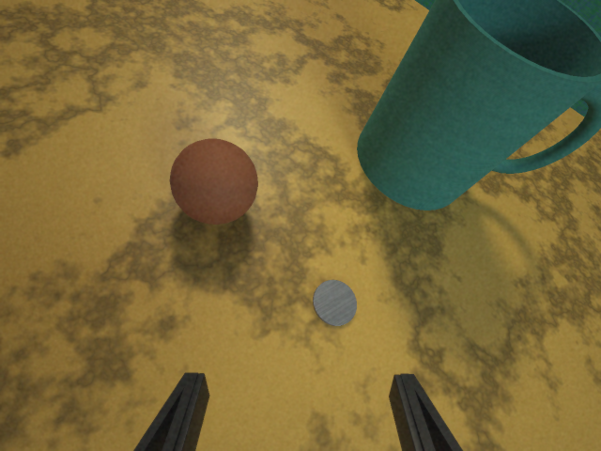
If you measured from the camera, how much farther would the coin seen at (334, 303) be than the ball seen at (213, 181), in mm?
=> 27 mm, approximately.
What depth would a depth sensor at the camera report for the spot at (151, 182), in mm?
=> Close to 181 mm.
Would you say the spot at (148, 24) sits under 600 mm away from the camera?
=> yes
